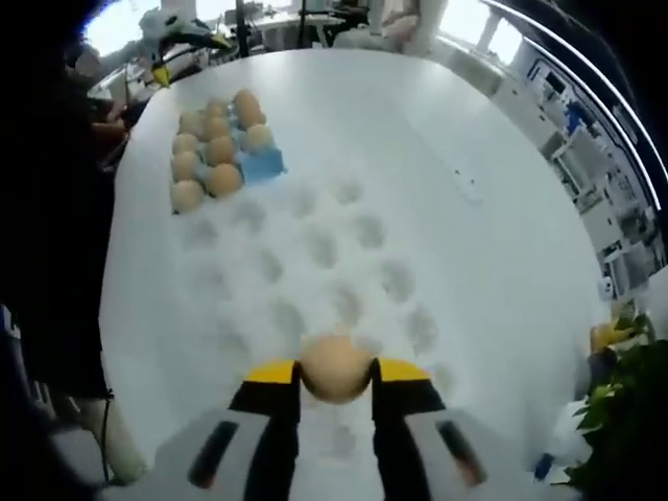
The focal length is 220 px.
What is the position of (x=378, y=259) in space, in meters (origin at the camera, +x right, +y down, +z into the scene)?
(0.038, 0.002, 0.197)

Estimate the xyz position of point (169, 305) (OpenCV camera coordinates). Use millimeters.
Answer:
(-171, 49, 173)

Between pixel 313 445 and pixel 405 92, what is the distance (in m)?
0.643

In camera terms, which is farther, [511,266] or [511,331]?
[511,266]

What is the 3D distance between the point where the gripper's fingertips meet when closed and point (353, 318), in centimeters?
4.7

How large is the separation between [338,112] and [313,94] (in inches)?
3.37

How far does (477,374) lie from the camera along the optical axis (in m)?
0.182

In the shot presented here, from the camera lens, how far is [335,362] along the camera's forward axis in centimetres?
9.6

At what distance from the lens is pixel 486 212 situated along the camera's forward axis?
0.895 ft

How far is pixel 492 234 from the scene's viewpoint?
0.845 feet

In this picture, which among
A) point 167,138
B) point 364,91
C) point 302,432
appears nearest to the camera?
point 302,432

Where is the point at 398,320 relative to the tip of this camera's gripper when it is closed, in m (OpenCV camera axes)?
(0.042, 0.000, 0.052)

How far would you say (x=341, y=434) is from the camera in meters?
0.149

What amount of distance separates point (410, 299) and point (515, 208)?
0.300 meters

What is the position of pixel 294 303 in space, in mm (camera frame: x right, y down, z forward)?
(-34, 37, 173)

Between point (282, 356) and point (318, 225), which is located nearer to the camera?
point (282, 356)

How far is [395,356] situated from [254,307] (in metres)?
0.125

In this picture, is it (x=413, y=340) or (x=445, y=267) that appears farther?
(x=445, y=267)

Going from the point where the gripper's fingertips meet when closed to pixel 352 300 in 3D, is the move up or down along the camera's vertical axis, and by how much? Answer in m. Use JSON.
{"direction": "up", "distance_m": 0.020}

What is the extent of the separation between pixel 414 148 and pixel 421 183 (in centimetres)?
7.8

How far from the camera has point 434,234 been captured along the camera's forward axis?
24.2 cm

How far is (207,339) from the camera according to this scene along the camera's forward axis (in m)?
0.168

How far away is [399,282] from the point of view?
0.641 feet

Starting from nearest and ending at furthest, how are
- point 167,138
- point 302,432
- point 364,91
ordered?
1. point 302,432
2. point 167,138
3. point 364,91

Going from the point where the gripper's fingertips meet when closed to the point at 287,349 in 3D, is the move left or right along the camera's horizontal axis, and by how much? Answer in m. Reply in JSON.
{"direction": "left", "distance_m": 0.051}

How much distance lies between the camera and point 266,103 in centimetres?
31.5

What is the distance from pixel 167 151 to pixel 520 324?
0.597 m
